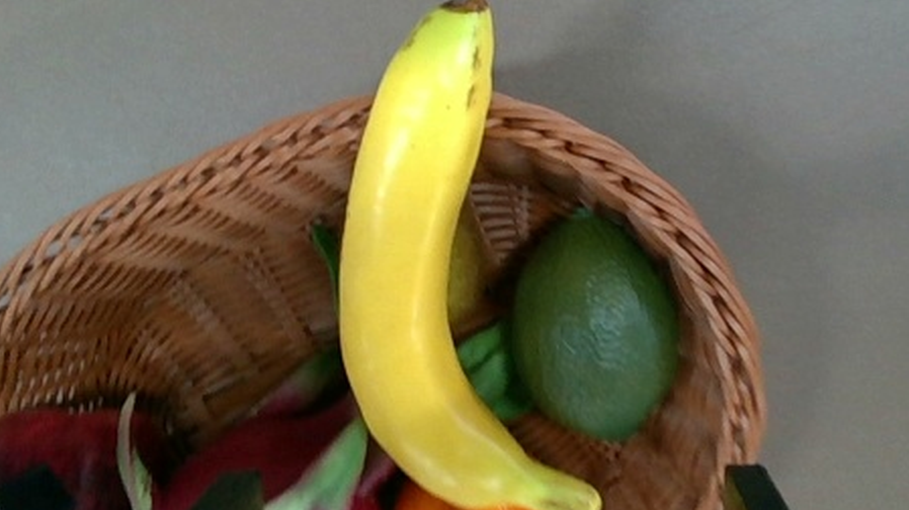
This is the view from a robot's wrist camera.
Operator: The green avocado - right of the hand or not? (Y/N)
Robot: Y
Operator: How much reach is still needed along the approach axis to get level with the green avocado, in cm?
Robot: Looking down the gripper's axis, the fingertips are behind the green avocado by 12.0 cm.
